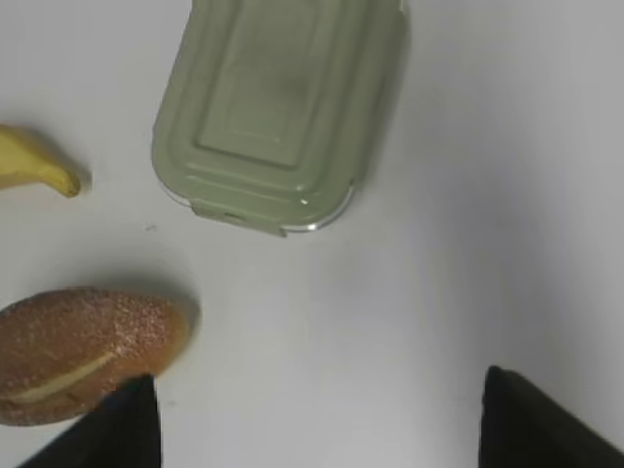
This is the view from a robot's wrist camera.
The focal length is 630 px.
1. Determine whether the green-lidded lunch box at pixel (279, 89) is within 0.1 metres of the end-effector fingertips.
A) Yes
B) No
B
